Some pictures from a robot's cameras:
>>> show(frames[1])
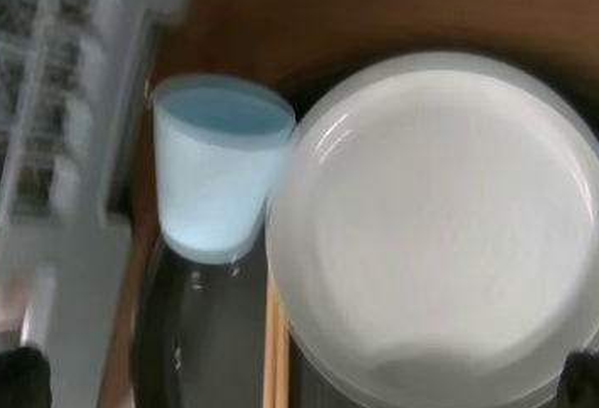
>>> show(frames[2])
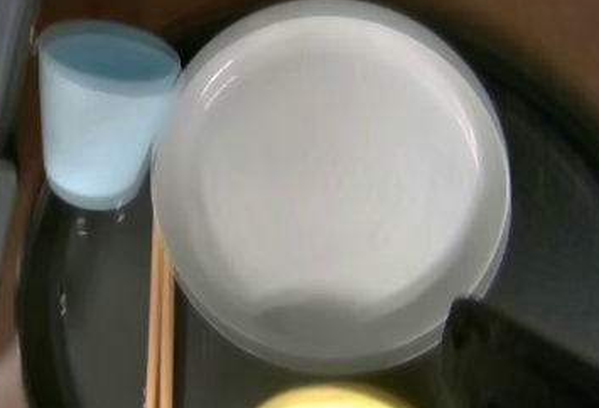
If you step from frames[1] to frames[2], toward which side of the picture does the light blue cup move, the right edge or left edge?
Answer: left edge
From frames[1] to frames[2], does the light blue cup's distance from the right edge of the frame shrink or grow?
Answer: grow
